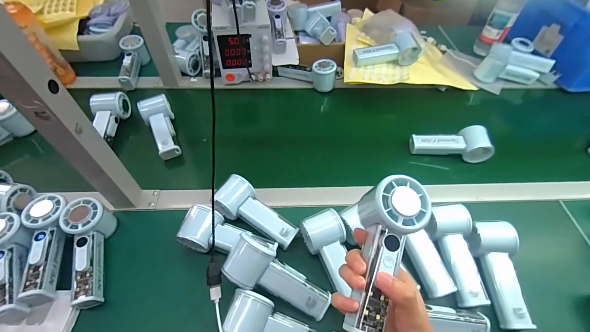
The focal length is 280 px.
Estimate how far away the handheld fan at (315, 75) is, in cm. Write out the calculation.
Endpoints: (279, 75), (337, 66)
True span: about 14.9 cm
Apparent span = sqrt((337 - 279)^2 + (75 - 66)^2) = 59 px
Depth = focal length * true span / apparent span = 280 * 14.9 / 59 = 70.7 cm
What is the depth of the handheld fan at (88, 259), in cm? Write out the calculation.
Endpoints: (84, 197), (100, 304)
True span: about 16.4 cm
Apparent span = sqrt((100 - 84)^2 + (304 - 197)^2) = 108 px
Depth = focal length * true span / apparent span = 280 * 16.4 / 108 = 42.5 cm
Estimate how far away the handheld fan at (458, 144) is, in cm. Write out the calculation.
Endpoints: (411, 153), (491, 141)
True span: about 16.5 cm
Apparent span = sqrt((491 - 411)^2 + (153 - 141)^2) = 81 px
Depth = focal length * true span / apparent span = 280 * 16.5 / 81 = 57.0 cm
